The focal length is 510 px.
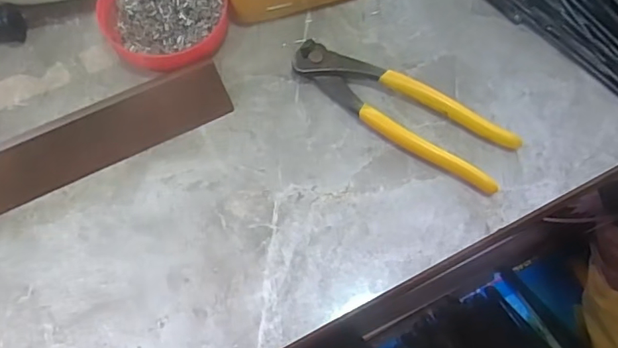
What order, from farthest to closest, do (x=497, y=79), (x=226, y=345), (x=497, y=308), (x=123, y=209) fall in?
(x=497, y=308) → (x=497, y=79) → (x=123, y=209) → (x=226, y=345)

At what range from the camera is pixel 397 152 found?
353 mm

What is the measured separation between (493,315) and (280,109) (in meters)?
0.89

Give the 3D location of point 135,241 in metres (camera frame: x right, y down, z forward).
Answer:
(-0.112, 0.044, 0.329)

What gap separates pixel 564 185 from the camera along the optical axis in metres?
0.34

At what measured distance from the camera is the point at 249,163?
35.1 cm

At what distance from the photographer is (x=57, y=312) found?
0.31 meters

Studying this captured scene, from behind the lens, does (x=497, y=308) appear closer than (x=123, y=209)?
No

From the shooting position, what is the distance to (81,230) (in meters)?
0.33

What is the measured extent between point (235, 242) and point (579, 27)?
0.30m

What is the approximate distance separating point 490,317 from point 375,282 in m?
0.86

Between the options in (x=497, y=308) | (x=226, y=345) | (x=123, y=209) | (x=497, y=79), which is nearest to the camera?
(x=226, y=345)

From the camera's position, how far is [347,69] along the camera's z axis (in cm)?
36.9

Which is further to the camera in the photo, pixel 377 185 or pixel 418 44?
pixel 418 44

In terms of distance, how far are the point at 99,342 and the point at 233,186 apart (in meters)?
0.13

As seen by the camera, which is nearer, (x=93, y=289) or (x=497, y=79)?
(x=93, y=289)

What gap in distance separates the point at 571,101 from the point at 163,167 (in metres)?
0.30

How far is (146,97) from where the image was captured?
0.35m

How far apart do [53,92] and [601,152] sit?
0.39m

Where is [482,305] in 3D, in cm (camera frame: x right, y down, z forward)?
(37.6, 28.6, 108.0)

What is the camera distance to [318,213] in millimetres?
336

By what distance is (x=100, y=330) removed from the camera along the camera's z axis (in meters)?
0.30

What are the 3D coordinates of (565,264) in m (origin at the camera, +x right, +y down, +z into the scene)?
(0.570, 0.202, 1.111)
